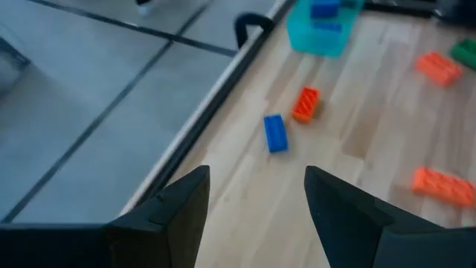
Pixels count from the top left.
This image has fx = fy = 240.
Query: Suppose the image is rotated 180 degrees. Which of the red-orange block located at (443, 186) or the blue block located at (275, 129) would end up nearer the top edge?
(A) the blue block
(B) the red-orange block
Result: B
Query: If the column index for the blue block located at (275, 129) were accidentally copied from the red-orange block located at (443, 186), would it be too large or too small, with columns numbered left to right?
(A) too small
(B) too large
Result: B
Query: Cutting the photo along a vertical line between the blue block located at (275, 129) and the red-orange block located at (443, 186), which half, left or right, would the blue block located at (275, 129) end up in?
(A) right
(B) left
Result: B
